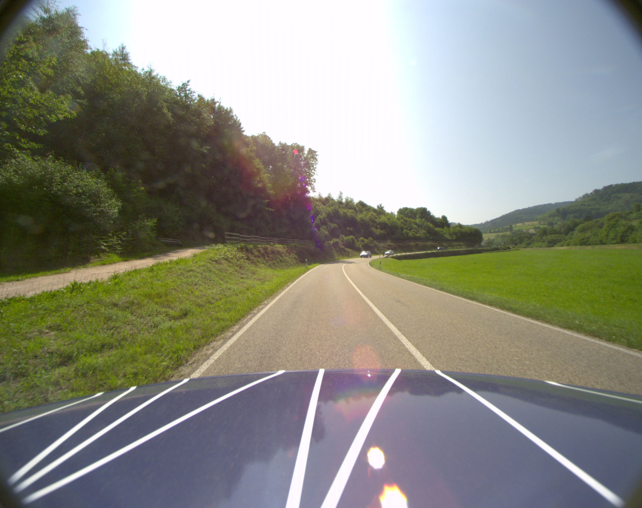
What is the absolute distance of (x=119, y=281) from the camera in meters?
6.73

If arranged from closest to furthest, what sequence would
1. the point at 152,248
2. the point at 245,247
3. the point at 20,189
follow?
the point at 20,189 → the point at 152,248 → the point at 245,247

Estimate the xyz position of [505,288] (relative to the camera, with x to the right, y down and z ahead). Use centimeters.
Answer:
(1060, 182, 1306)

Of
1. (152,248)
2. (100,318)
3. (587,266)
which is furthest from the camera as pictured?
(587,266)

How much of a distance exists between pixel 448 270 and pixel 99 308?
3363cm

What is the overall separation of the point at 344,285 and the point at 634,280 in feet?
58.4

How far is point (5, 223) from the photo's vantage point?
788 centimetres

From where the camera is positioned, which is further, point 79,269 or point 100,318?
point 79,269

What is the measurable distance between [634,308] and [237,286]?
1495 cm

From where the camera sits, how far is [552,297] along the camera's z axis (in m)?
10.4

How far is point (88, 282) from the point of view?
261 inches

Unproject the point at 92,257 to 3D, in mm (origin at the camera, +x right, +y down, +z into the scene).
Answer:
(-9134, 47, 8958)

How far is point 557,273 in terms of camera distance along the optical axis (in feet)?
61.6

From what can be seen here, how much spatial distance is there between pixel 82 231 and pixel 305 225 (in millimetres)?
56679

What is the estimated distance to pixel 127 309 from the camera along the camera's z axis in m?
4.75

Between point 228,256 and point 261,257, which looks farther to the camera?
point 261,257

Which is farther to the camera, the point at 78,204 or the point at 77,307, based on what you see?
the point at 78,204

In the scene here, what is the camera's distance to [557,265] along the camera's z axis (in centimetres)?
2545

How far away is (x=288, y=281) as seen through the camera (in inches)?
543

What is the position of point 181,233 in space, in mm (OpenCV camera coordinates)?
(-11766, -1904, 18799)

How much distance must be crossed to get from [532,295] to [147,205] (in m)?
22.7

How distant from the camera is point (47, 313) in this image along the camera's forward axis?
4.14 meters

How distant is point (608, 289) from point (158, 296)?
19445mm
